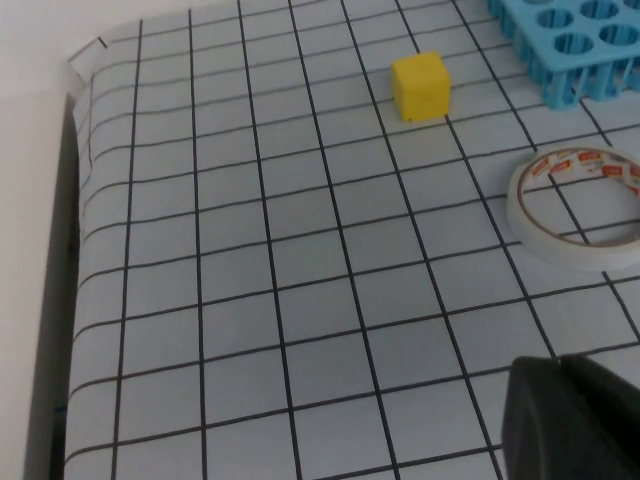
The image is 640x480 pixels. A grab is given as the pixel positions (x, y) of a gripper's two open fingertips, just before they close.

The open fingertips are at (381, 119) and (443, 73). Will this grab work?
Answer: Yes

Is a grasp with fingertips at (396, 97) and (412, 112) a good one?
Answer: No

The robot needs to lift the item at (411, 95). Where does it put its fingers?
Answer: [[383, 107], [455, 90]]

